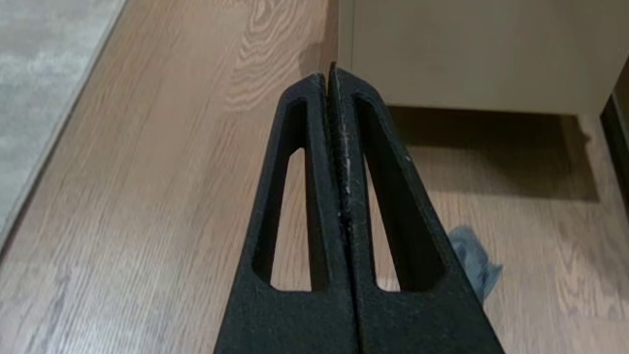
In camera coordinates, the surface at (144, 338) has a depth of 82.4 centimeters.
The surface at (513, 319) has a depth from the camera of 84.3 centimeters.
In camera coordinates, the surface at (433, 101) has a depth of 92.3 centimeters.
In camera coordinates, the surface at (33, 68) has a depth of 113.7 centimeters.
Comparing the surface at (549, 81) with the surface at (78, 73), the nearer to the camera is the surface at (549, 81).
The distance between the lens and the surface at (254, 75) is 113.2 centimeters.
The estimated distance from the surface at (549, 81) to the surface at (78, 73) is 80.9 centimeters.
